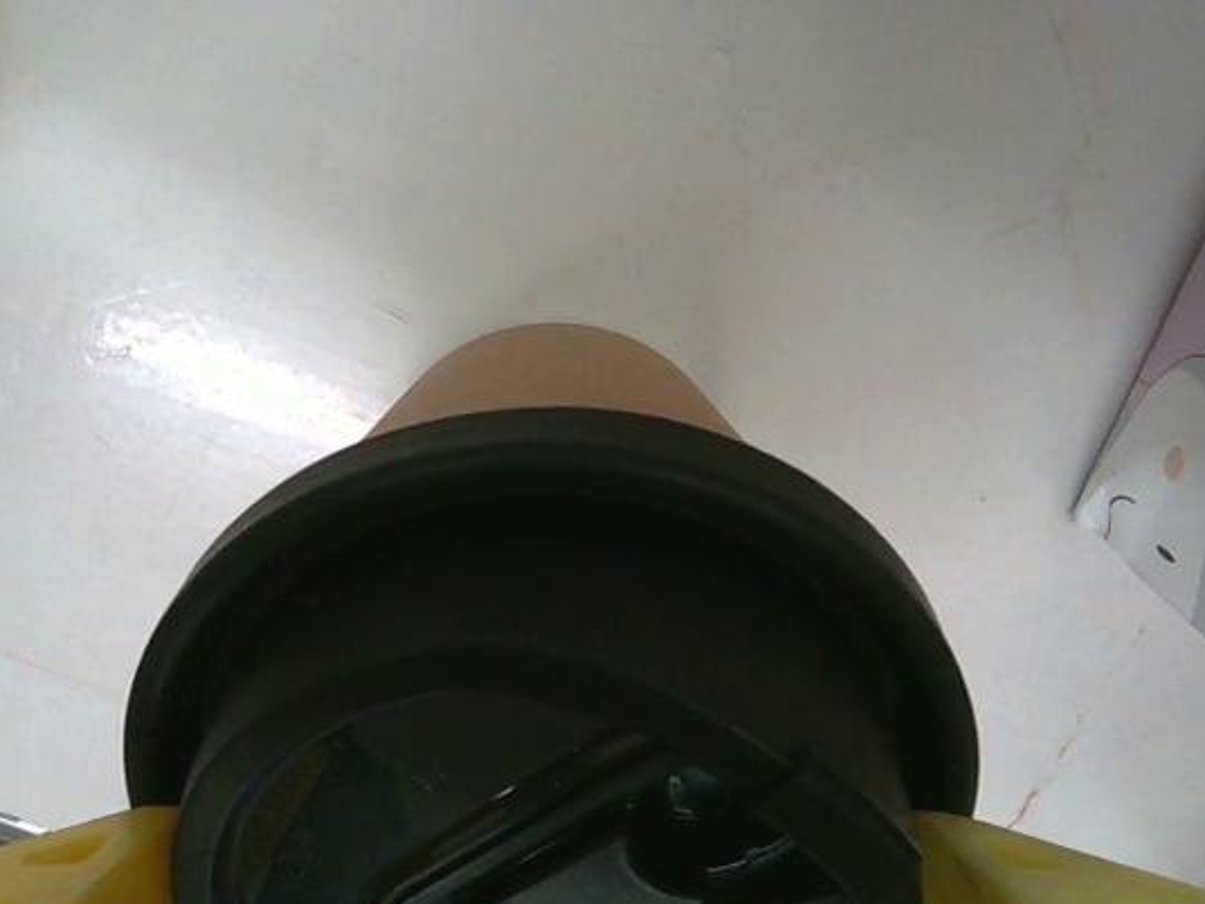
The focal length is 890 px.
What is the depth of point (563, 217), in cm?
15.2
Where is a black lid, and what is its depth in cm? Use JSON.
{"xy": [549, 718], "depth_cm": 7.2}
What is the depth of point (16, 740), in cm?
21.5
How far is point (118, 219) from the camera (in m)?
0.155
